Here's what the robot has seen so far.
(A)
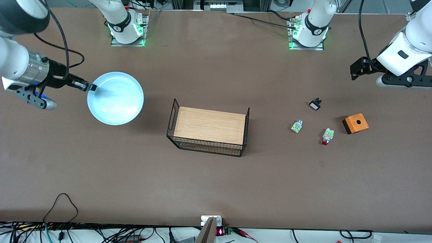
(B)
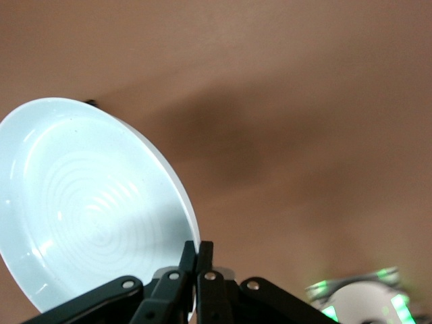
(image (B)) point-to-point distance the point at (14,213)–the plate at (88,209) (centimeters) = 6
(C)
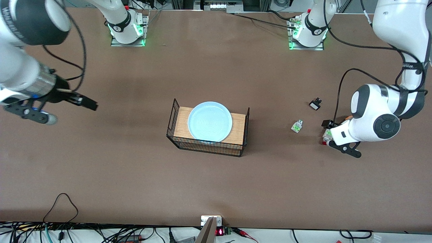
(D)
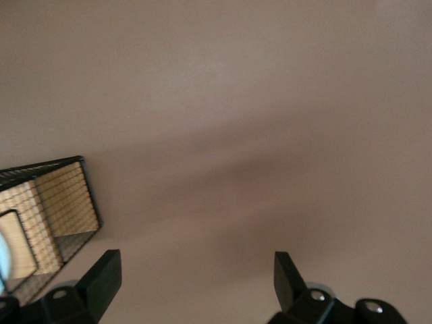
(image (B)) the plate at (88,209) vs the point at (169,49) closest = plate at (88,209)
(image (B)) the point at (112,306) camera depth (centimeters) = 10
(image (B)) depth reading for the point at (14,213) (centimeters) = 20
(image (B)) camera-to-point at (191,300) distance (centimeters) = 13
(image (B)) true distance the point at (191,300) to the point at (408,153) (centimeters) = 50
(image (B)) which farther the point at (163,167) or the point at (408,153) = point at (408,153)
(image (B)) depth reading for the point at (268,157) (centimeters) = 51
